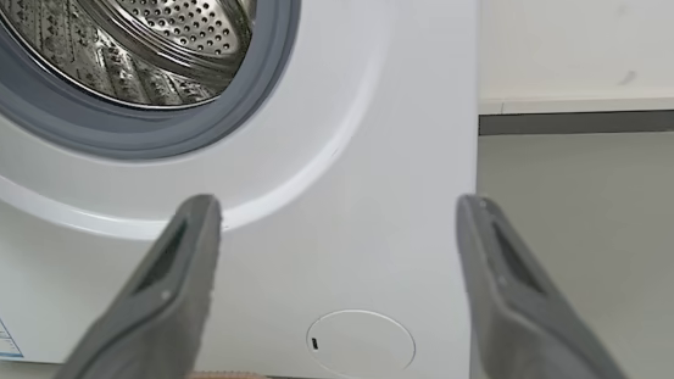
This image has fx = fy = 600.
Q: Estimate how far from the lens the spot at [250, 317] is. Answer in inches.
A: Roughly 25.1 inches
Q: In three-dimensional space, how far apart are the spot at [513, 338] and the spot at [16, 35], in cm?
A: Roughly 63.4 centimeters
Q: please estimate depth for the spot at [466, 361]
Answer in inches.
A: Roughly 25.0 inches
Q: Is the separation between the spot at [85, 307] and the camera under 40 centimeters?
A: No
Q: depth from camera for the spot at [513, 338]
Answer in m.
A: Roughly 0.085 meters
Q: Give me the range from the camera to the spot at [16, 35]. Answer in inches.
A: Roughly 23.2 inches
